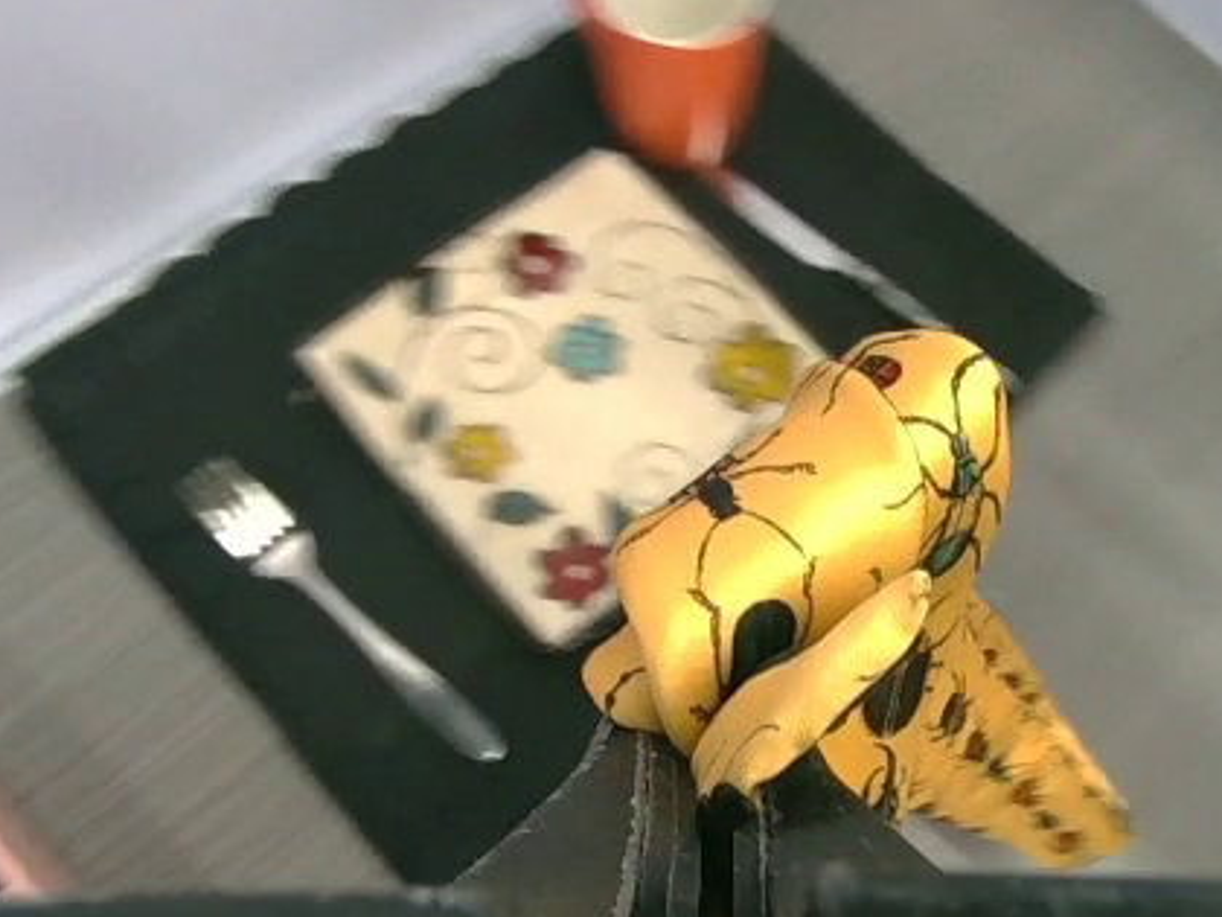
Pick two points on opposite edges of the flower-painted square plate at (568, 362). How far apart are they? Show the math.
Real size ≈ 20.9 cm
Edge pixels: (425, 507), (717, 244)
Apparent size = √((717 - 425)² + (507 - 244)²) = 393 px
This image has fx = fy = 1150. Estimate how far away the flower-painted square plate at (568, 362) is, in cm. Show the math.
Depth = focal length × real size / apparent size = 1150 × 20.9 / 393 = 61.2 cm
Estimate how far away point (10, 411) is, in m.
0.569
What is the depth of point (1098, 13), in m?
0.723
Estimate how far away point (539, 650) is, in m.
0.537
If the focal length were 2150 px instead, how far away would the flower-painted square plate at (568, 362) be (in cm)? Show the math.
Depth = focal length × real size / apparent size = 2150 × 20.9 / 393 = 114.3 cm
